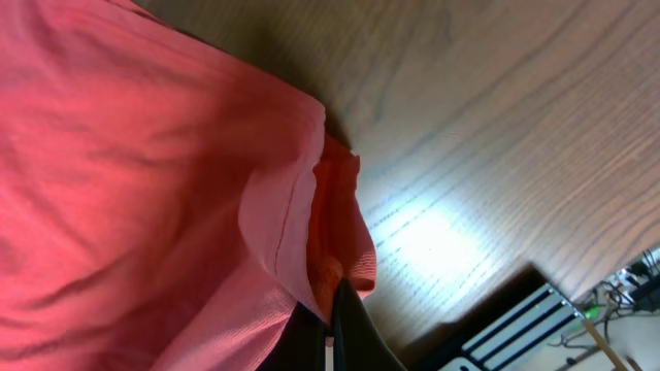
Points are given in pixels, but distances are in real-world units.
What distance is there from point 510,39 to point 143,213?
1.063ft

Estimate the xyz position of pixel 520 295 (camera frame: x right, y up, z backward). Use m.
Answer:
(0.179, -0.103, -0.308)

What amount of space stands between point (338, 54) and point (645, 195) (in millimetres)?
288

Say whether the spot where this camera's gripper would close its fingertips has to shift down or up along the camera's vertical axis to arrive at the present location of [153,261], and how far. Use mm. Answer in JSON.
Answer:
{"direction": "down", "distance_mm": 36}

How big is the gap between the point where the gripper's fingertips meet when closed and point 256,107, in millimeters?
196

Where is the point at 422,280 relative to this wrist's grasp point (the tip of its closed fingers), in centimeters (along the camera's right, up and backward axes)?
(9.0, -5.7, -22.0)

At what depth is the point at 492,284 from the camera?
0.317 m

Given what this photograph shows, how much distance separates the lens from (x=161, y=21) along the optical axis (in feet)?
0.777

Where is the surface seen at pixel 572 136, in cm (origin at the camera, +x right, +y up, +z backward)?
(19.8, 3.8, -26.7)

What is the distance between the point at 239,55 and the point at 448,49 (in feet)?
0.502

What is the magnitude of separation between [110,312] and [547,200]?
0.419 meters

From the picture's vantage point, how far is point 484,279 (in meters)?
0.315

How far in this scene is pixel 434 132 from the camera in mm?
266

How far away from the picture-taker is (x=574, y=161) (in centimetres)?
27.4

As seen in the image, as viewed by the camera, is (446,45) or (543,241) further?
(543,241)

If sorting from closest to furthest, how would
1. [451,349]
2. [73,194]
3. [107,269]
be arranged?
[73,194], [107,269], [451,349]

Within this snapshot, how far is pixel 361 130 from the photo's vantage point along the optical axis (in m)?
0.265

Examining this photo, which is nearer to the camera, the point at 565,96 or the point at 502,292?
the point at 565,96

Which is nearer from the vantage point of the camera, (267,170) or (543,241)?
(267,170)

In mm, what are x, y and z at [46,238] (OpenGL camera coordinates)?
(-251, -49, -297)

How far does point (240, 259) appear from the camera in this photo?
297mm

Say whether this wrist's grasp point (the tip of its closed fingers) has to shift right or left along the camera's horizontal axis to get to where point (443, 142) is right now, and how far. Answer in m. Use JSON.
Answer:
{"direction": "right", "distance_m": 0.094}

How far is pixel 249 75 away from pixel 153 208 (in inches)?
5.58

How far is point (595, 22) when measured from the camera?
23.8 cm

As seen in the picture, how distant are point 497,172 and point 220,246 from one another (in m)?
0.247

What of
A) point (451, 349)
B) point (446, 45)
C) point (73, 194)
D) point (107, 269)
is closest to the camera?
point (446, 45)

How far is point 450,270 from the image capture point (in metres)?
0.311
